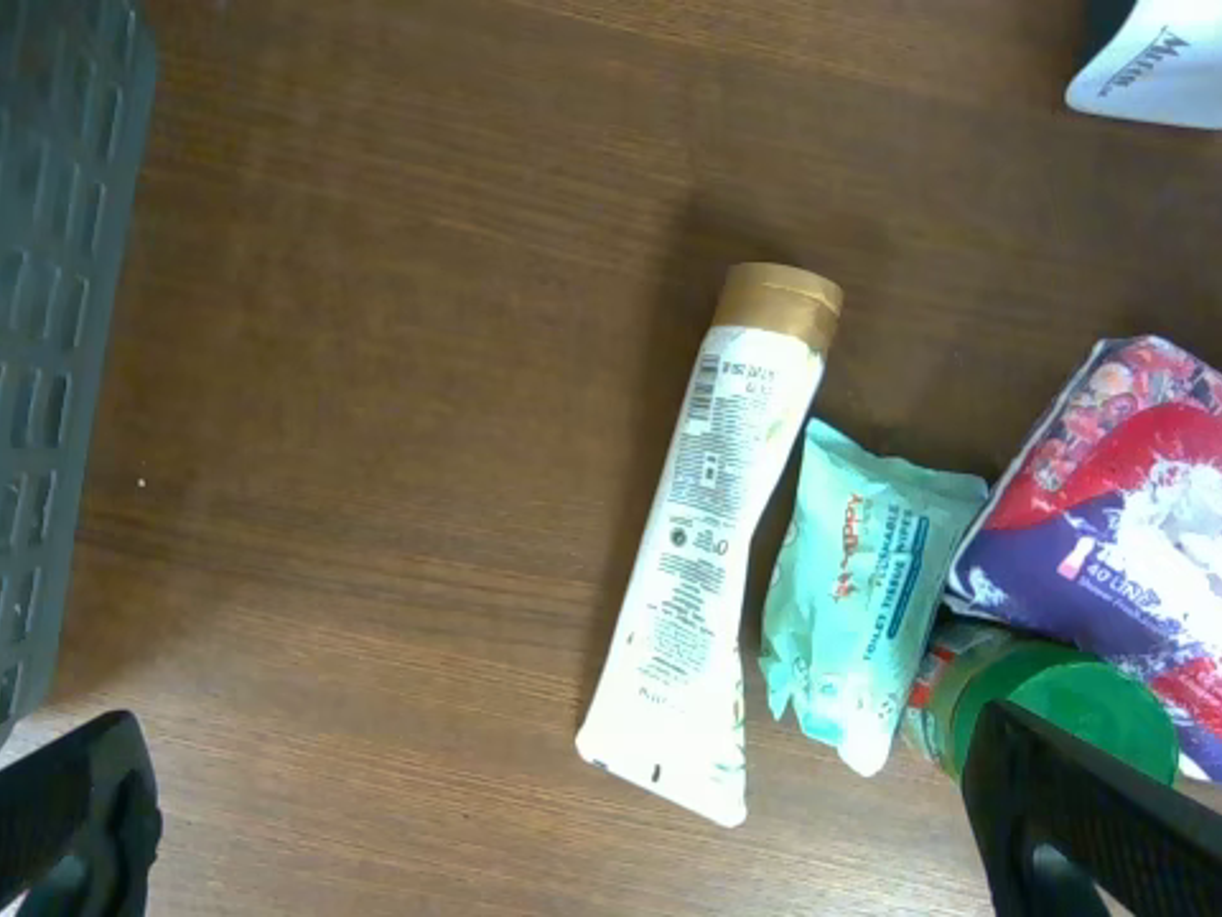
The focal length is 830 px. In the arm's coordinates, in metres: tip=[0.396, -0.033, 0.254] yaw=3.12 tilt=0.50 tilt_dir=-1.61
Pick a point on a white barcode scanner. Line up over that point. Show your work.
White barcode scanner: pixel (1200, 62)
Where the gripper would land: (553, 563)
Offset right in the image ~ 0.251 m
Offset up in the image ~ 0.202 m
Image right, in the arm's axes = (cos(yaw), sin(yaw)) = (cos(3.12), sin(3.12)) = (-1.000, 0.022)
Image up, in the arm's axes = (-sin(yaw), cos(yaw)) = (-0.022, -1.000)
Move = offset right * image right + offset up * image up = 0.251 * (-1.000, 0.022) + 0.202 * (-0.022, -1.000) = (-0.255, -0.196) m
Goal = tip + move = (0.396, -0.033) + (-0.255, -0.196) = (0.141, -0.229) m
Distance to move = sqrt((-0.255)**2 + (-0.196)**2) = 0.322 m
Lined up before moving (within 0.02 m)? 0.322 >= 0.02, so no
